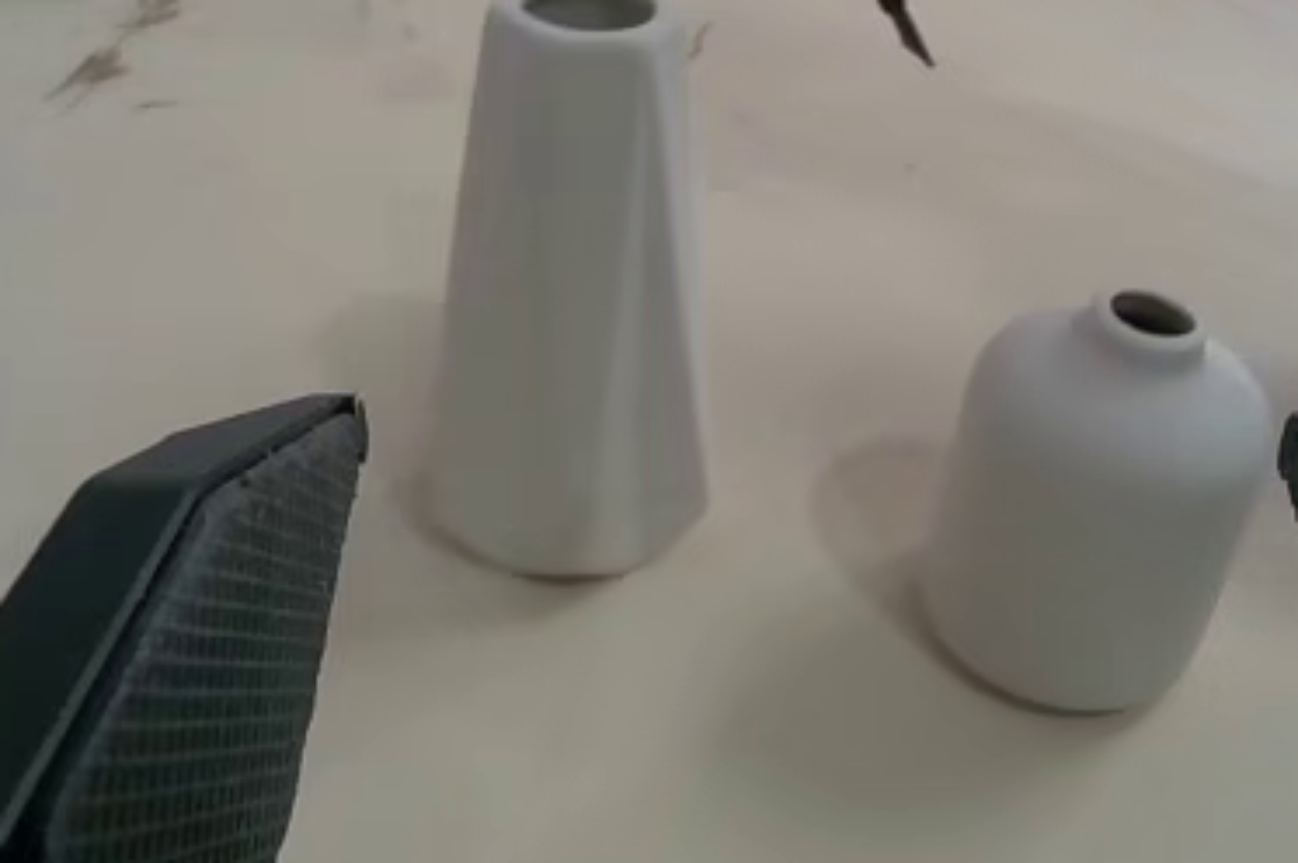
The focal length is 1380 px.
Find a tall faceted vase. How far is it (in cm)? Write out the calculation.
Pixel: (568, 436)
Endpoints: (450, 278), (694, 278)
Size in pixels = 694 - 450 = 244 px
Actual size ≈ 5.8 cm
Depth = focal length * actual size / size in pixels = 1380 * 5.8 / 244 = 32.8 cm
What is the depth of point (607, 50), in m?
0.290
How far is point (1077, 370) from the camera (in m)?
0.300
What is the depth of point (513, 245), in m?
0.311
